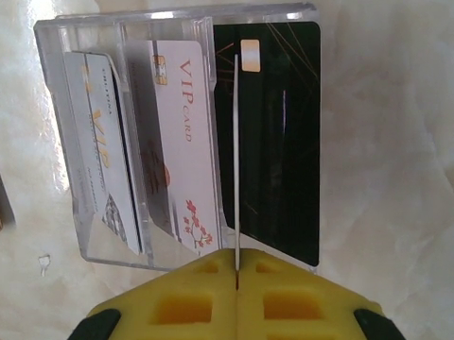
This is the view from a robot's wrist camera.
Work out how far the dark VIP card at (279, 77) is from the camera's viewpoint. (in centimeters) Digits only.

12.2

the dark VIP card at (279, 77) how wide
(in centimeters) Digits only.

3.6

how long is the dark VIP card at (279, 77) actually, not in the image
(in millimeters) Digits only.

83

